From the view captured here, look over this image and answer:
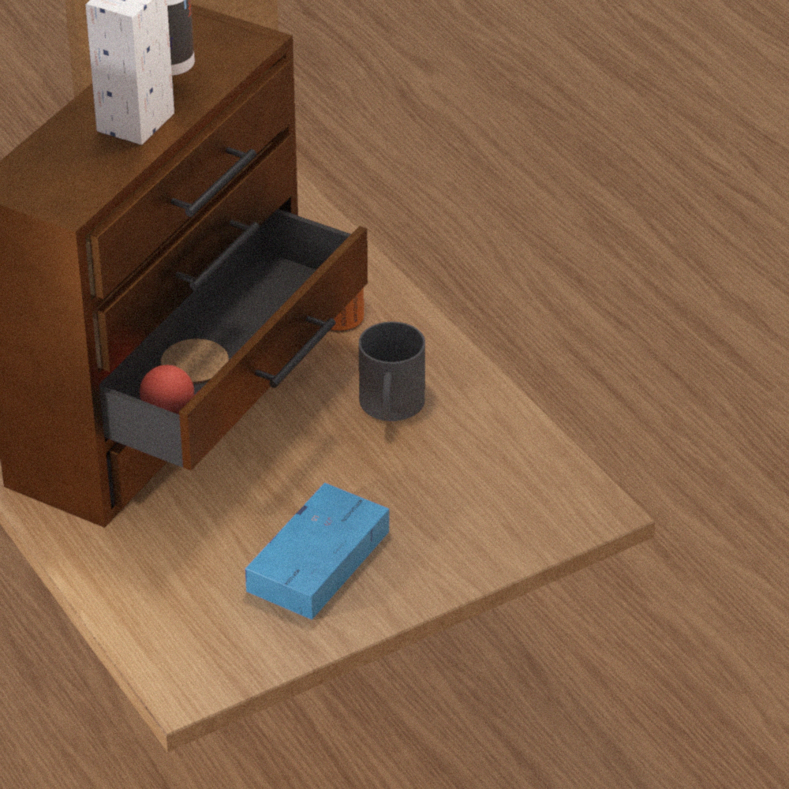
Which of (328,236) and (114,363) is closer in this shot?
(114,363)

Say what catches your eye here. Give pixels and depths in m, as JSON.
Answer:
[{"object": "mug", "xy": [391, 371], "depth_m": 3.397}]

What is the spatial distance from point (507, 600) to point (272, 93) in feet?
2.28

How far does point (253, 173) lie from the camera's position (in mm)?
3318

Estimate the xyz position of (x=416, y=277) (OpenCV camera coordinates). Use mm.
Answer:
(39, -212, 4781)

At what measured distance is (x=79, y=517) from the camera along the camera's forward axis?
3.31 m

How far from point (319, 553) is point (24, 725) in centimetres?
92.3

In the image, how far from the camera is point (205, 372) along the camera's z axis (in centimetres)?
331.8

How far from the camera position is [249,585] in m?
3.20

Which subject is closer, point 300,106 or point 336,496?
point 336,496

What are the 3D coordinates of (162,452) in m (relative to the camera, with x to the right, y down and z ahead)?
(-0.282, 0.070, 3.195)

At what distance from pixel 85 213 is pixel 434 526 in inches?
24.12

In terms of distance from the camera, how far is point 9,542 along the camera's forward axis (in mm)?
4247

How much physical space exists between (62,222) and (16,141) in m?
2.15

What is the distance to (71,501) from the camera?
3.30m

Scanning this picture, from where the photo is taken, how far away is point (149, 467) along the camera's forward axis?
3.33 meters

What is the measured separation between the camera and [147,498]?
3338 mm

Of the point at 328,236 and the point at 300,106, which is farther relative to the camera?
the point at 300,106
